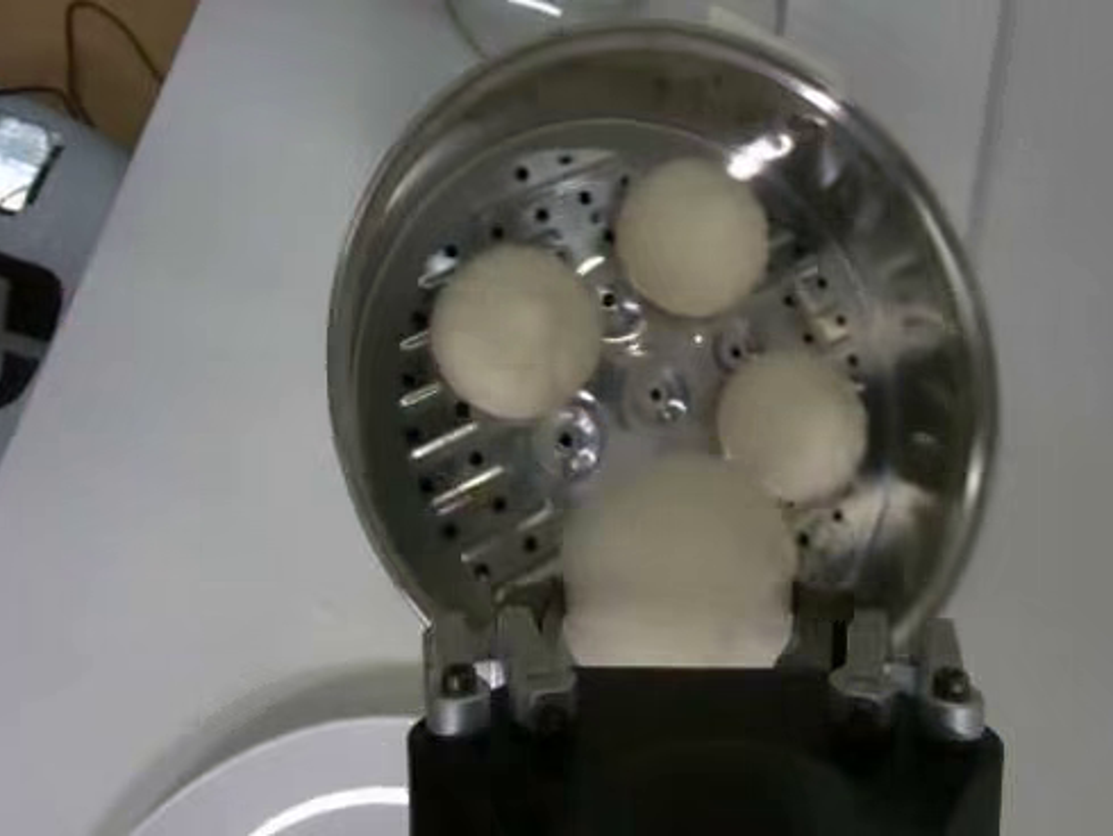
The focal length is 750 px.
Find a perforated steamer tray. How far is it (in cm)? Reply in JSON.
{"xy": [516, 160], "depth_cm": 36.1}
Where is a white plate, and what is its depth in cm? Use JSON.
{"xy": [321, 782], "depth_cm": 41.3}
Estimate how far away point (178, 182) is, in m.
0.45
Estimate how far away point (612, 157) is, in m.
0.38
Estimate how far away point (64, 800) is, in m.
0.39
